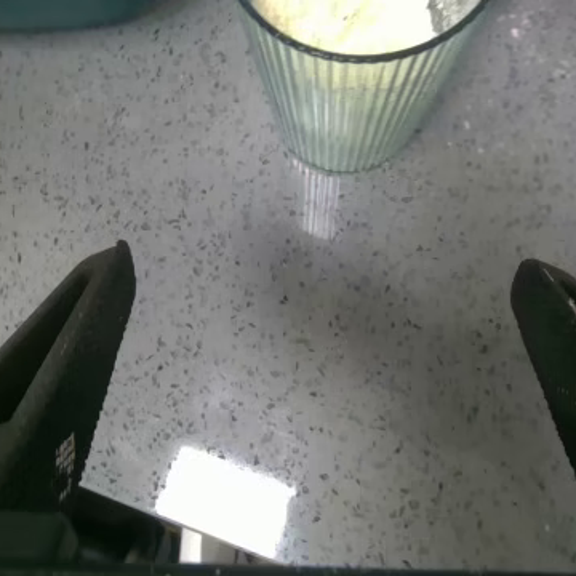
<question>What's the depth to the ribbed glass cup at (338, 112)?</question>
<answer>18.1 centimeters.</answer>
